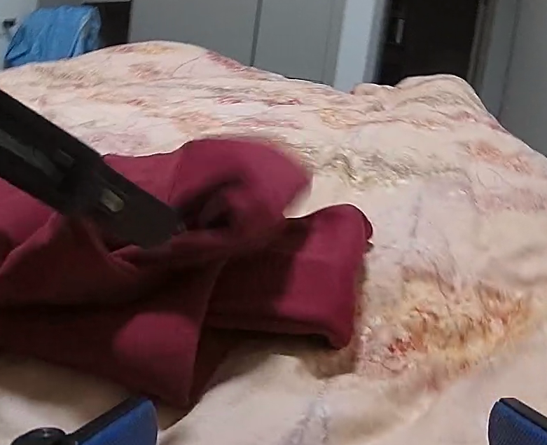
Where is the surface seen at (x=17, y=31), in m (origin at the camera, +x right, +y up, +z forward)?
(-1.462, 1.106, 2.559)

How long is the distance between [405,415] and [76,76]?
1.489 m

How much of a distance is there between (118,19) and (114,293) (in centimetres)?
335.8

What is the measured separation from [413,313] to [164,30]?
3031 millimetres

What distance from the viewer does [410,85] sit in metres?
1.500

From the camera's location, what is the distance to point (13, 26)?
2.568 m

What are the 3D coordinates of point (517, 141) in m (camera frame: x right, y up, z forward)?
(0.450, 0.160, 0.886)

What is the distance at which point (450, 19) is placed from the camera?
159.10 inches

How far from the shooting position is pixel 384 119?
93.6 cm

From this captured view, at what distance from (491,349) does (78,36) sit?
2.835 metres

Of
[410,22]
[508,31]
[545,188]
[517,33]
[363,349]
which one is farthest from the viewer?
[410,22]

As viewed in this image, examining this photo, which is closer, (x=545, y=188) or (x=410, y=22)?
(x=545, y=188)

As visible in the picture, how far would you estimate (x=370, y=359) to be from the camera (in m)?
0.259

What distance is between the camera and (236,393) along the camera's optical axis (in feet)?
0.735

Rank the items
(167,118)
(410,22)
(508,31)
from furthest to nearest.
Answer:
(410,22) > (508,31) > (167,118)

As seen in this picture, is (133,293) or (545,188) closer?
(133,293)

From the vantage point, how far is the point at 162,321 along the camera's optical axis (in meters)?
0.215

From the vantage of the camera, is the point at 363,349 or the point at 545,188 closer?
the point at 363,349

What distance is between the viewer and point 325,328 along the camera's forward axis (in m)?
0.254

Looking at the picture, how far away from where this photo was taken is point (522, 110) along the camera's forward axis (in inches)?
96.71

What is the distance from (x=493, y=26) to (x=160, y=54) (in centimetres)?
306.4

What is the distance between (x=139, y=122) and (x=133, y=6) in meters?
2.576

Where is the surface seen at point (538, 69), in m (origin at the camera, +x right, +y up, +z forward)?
(1.296, 0.795, 2.274)
